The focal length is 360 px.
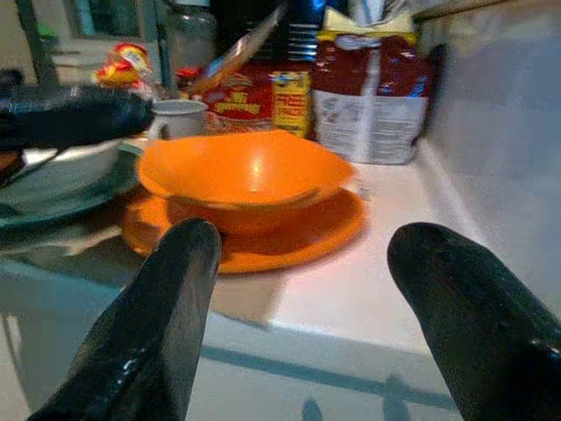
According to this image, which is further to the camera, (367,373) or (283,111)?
(283,111)

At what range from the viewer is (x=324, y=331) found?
0.226 m

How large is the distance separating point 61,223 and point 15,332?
0.334ft

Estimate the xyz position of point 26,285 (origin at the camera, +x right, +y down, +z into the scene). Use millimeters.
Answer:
(-194, 60, 271)

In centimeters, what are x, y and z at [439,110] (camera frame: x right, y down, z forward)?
(19.9, -12.0, 44.2)

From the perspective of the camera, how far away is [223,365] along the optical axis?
258mm

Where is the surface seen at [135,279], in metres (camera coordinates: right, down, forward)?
(-0.030, 0.015, 0.072)

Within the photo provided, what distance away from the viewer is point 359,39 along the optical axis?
0.460 m

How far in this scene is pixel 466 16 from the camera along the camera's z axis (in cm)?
35.9

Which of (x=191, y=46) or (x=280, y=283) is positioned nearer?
(x=280, y=283)

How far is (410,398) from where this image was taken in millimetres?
231

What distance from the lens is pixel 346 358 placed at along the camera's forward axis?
0.737ft

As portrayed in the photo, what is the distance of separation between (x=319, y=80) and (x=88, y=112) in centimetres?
37.5

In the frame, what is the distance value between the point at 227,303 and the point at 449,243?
0.188 metres

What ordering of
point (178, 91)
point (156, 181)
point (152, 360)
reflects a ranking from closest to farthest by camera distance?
point (152, 360) → point (156, 181) → point (178, 91)

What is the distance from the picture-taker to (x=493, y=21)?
0.917 feet

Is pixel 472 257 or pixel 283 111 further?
pixel 283 111

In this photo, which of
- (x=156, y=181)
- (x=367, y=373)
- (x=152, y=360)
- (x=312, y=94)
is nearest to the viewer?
(x=152, y=360)

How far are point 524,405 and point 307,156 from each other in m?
0.306

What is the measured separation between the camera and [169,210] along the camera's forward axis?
32.6 cm

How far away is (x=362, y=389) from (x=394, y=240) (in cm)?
17.4

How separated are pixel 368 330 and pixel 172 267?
0.183m

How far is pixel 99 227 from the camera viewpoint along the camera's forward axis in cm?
31.9
